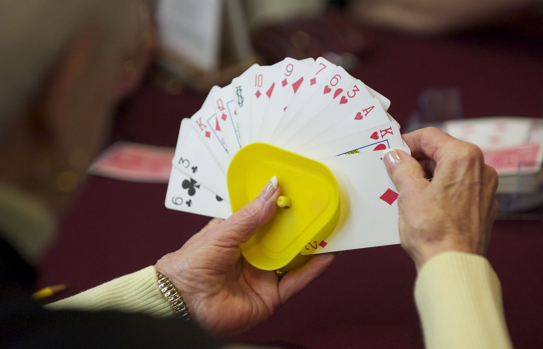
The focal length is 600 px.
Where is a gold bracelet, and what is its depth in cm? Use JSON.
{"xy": [173, 297], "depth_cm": 47.0}
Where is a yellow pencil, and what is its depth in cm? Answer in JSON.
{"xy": [48, 292], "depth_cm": 54.6}
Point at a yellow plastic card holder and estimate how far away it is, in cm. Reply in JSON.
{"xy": [294, 203], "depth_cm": 48.6}
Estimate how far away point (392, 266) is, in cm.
53.4
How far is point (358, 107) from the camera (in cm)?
46.7
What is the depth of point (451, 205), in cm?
41.4
